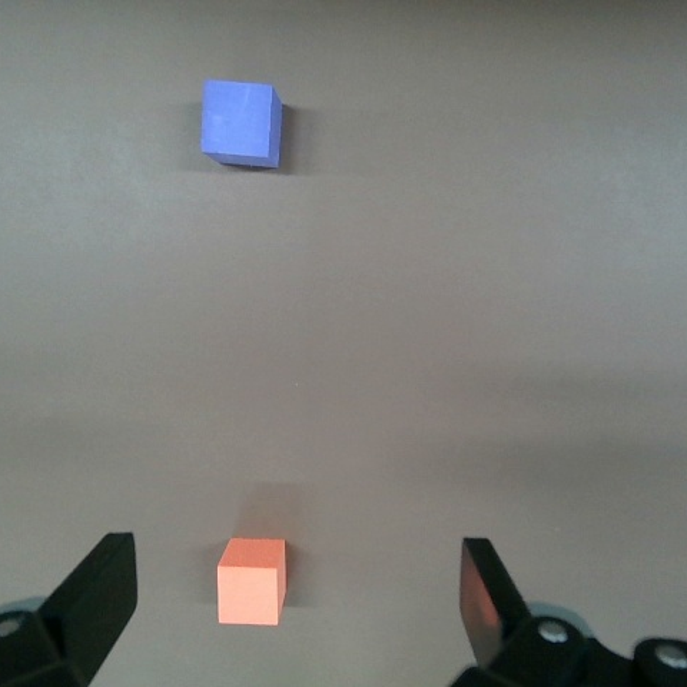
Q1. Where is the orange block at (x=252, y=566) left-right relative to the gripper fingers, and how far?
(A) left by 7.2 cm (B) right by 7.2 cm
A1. (A) left by 7.2 cm

